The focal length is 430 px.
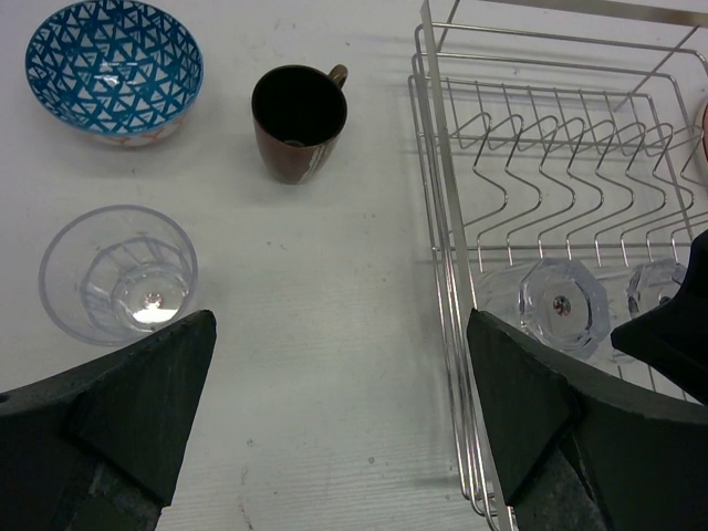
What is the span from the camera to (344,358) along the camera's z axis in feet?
1.131

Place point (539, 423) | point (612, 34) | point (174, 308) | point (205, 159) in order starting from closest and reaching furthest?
point (539, 423)
point (174, 308)
point (205, 159)
point (612, 34)

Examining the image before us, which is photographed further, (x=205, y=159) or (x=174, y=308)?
(x=205, y=159)

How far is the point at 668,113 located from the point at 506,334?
53.0cm

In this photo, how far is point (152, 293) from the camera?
1.066 ft

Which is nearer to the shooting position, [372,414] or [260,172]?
[372,414]

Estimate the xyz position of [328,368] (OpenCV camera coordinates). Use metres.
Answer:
(-0.026, 0.079, 0.340)

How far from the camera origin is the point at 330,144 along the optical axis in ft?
0.990

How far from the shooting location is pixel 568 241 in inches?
16.33

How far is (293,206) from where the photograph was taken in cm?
36.9

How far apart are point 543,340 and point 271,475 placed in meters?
0.212

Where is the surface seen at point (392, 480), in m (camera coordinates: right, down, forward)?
(0.024, 0.162, 0.328)

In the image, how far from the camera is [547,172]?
43.4 centimetres

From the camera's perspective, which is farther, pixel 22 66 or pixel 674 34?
pixel 674 34

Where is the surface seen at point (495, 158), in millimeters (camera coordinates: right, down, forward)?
(132, -109, 424)

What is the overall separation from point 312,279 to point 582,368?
10.84 inches

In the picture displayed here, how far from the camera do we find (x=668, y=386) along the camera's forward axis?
391 millimetres

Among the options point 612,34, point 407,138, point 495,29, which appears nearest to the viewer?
point 407,138

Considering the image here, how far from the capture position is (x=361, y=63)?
0.422 meters

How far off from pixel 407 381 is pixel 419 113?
25.4 cm

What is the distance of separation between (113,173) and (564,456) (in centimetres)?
37.0

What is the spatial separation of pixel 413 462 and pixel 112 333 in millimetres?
246

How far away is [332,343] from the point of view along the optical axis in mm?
346
